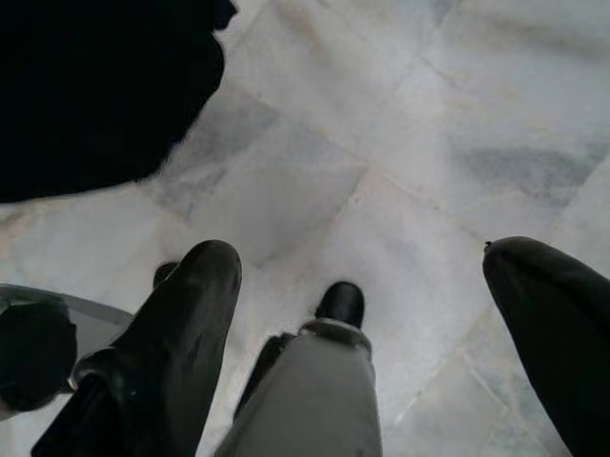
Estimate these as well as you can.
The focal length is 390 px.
The range from the camera to the spot at column 497, row 33 is 60 cm.
In the real scene, the spot at column 551, row 239 and the spot at column 60, row 308 are separated by 63 cm, point to point.
From the lens, the spot at column 411, row 133 is about 61 cm away.
The 3D distance between the spot at column 552, row 119 and the spot at column 411, row 133 comes to 21 cm.
The real-world distance between the spot at column 344, row 161 and the spot at column 105, row 241 is approximately 43 cm.
Measured from the camera, the spot at column 60, row 308 is 34 cm away.
The spot at column 105, row 241 has a depth from the camera of 65 cm.
